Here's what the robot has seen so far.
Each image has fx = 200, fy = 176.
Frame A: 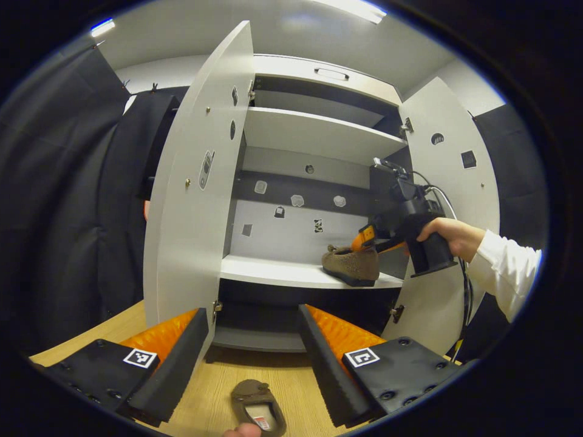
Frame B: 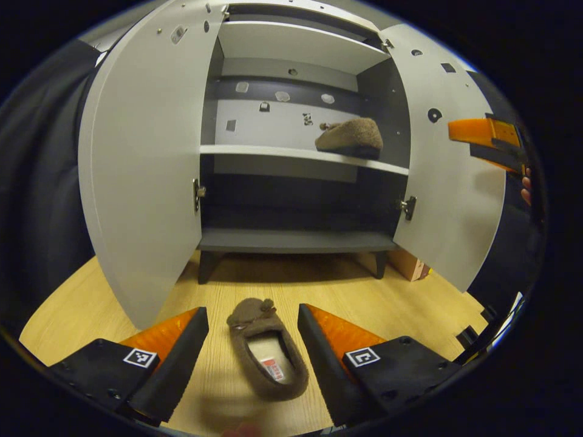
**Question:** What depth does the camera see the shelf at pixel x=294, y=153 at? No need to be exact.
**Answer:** 33cm

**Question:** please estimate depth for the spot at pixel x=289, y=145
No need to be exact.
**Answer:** 64cm

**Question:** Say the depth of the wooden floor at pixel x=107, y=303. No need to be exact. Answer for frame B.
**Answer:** 23cm

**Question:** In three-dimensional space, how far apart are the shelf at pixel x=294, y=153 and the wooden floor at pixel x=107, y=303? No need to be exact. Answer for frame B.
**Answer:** 52cm

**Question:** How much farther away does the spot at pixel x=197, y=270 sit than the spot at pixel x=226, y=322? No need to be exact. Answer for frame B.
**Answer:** 13cm

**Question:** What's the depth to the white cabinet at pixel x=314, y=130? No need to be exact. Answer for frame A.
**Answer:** 57cm

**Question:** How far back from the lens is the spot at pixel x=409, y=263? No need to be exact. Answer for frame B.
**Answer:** 48cm

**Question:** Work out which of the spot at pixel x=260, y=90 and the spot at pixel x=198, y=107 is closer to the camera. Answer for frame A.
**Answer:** The spot at pixel x=198, y=107

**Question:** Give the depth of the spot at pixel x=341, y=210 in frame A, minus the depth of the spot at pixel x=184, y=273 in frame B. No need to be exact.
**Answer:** 35cm

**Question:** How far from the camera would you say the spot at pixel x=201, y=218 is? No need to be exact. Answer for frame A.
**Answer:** 21cm

